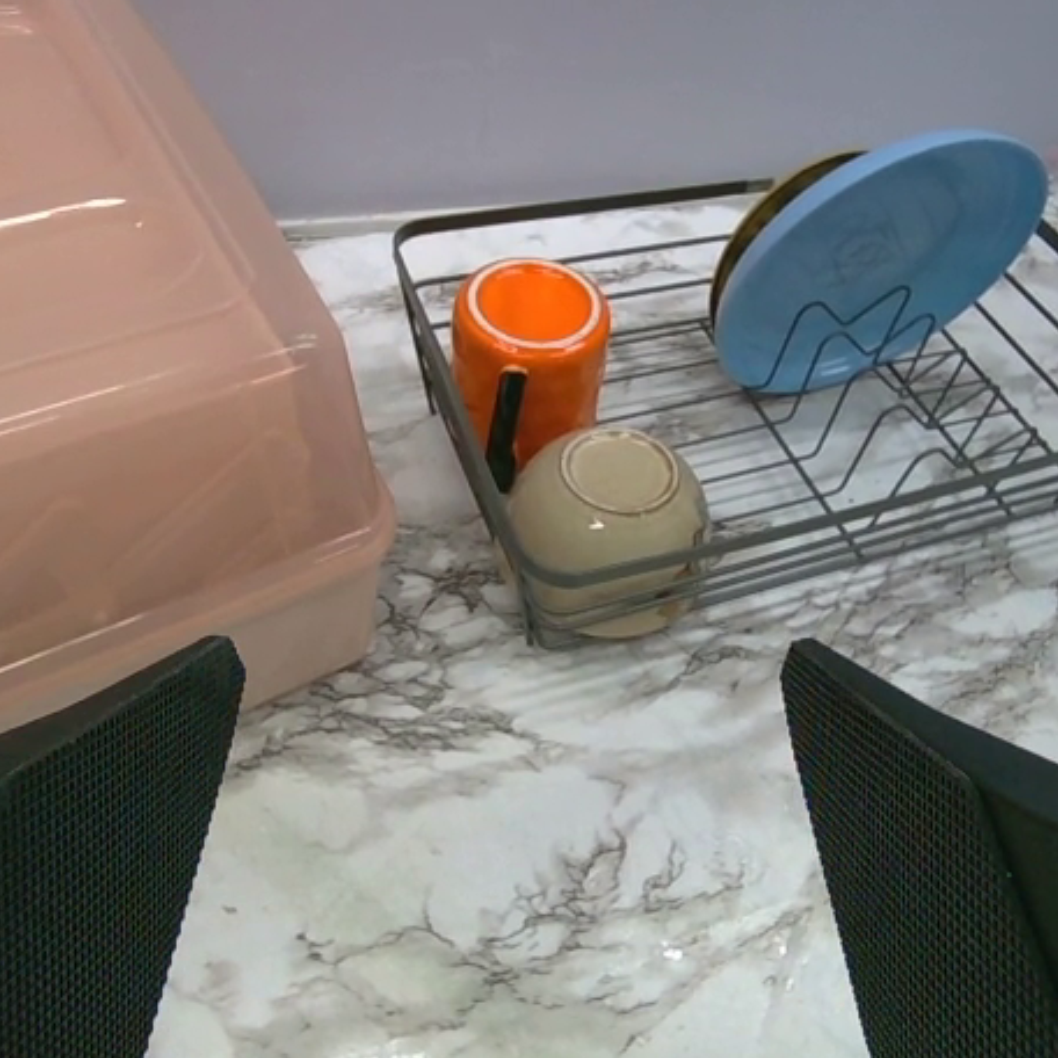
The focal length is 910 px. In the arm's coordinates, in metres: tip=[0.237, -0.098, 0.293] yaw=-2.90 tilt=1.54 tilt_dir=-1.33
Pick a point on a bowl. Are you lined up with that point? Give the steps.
Bowl: pixel (606, 497)
Spot straight below the gripper: (481, 1015)
Error right in the image ≈ 0.048 m
Error up in the image ≈ 0.204 m
Image right, in the arm's axes = (cos(yaw), sin(yaw)) = (cos(-2.90), sin(-2.90)) = (-0.971, -0.239)
Image up, in the arm's axes = (-sin(yaw), cos(yaw)) = (0.239, -0.971)
Move = error right · image right + error up · image up = 0.048 · (-0.971, -0.239) + 0.204 · (0.239, -0.971) = (0.002, -0.210) m
New position = tip + move = (0.237, -0.098) + (0.002, -0.210) = (0.239, -0.308) m
Length of the move = √(0.002² + (-0.210)²) = 0.210 m
Lined up (within 0.02 m)? 0.210 ≥ 0.02, so no
